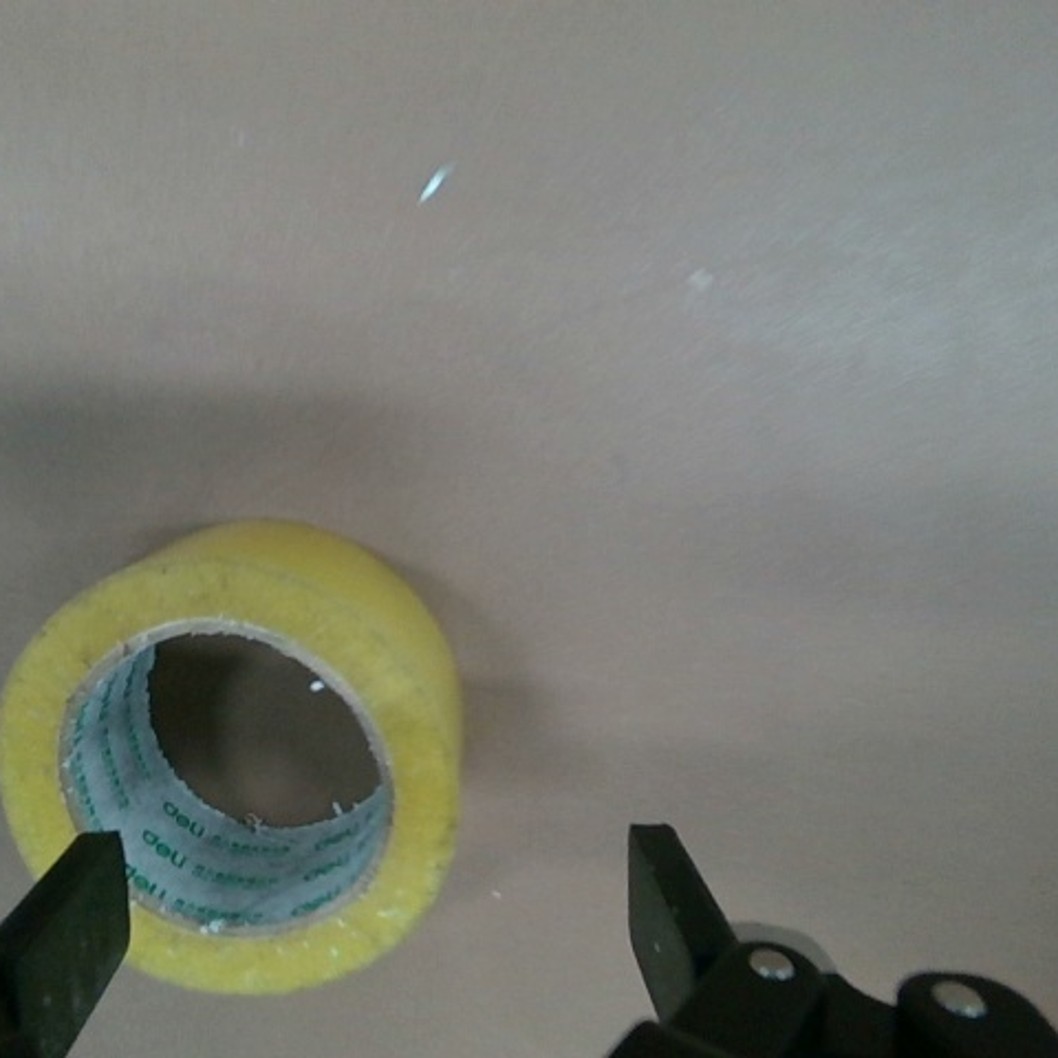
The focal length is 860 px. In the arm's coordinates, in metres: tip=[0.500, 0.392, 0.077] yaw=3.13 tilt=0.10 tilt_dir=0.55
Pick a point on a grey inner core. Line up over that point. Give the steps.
Grey inner core: at (168, 827)
Going straight down, the gripper lands at: (394, 786)
Gap right in the image ≈ -0.064 m
Gap up in the image ≈ -0.027 m
Image right, in the arm's axes = (cos(yaw), sin(yaw)) = (cos(3.13), sin(3.13)) = (-1.000, 0.012)
Image up, in the arm's axes = (-sin(yaw), cos(yaw)) = (-0.012, -1.000)
Move = gap right × image right + gap up × image up = -0.064 × (-1.000, 0.012) + (-0.027) × (-0.012, -1.000) = (0.064, 0.026) m
New position = tip + move = (0.500, 0.392) + (0.064, 0.026) = (0.564, 0.418) m
Distance to move = √(0.064² + 0.026²) = 0.069 m
Already lined up (within 0.02 m)? 0.069 ≥ 0.02, so no
